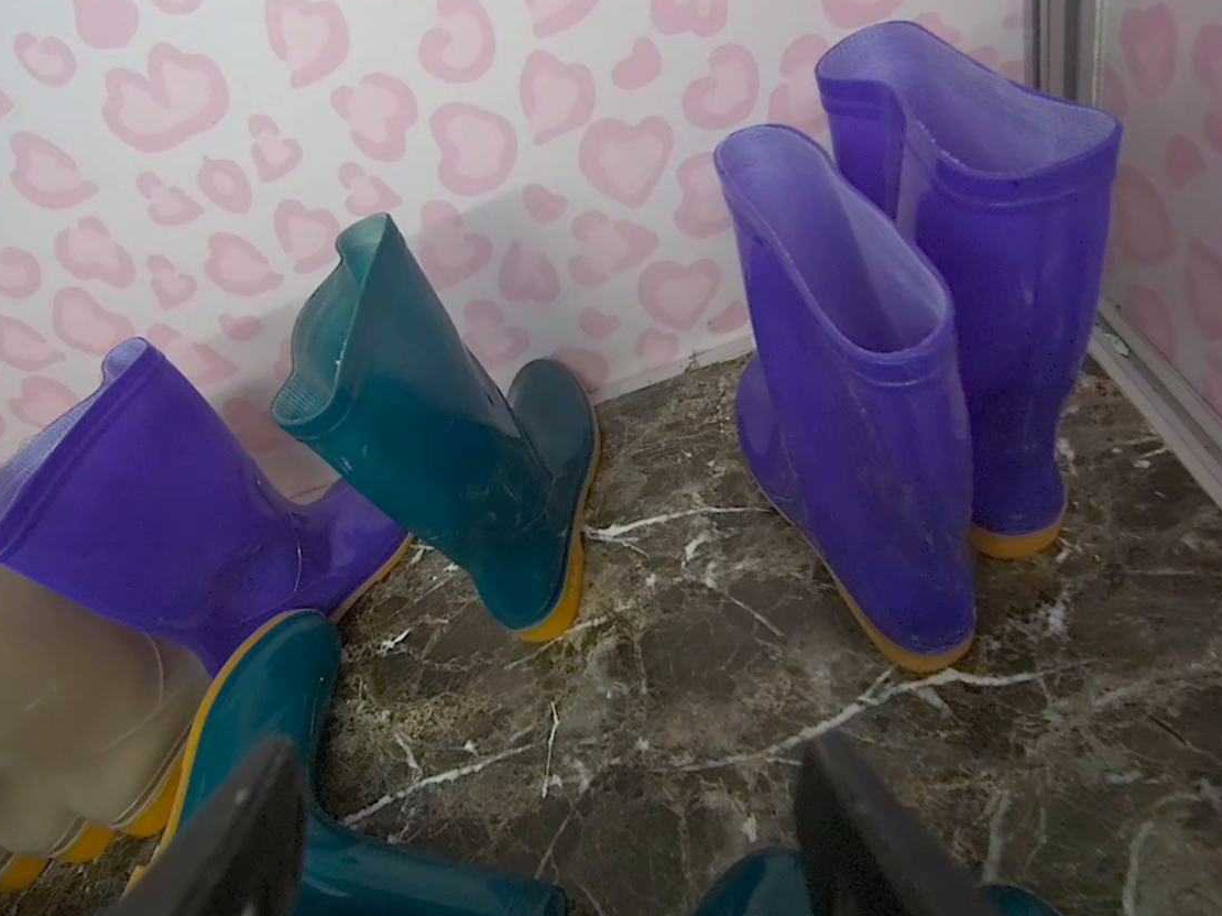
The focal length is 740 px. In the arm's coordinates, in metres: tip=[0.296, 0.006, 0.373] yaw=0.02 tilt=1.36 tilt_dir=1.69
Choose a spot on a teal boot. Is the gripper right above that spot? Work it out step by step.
Teal boot: at (472, 465)
Spot straight below the gripper: below the image
Offset right in the image ~ -0.142 m
Offset up in the image ~ 0.268 m
Image right, in the arm's axes = (cos(yaw), sin(yaw)) = (cos(0.02), sin(0.02)) = (1.000, 0.020)
Image up, in the arm's axes = (-sin(yaw), cos(yaw)) = (-0.020, 1.000)
Move = offset right * image right + offset up * image up = -0.142 * (1.000, 0.020) + 0.268 * (-0.020, 1.000) = (-0.147, 0.265) m
Goal = tip + move = (0.296, 0.006) + (-0.147, 0.265) = (0.149, 0.271) m
Distance to move = sqrt((-0.147)**2 + 0.265**2) = 0.303 m
Lined up (within 0.02 m)? 0.303 >= 0.02, so no
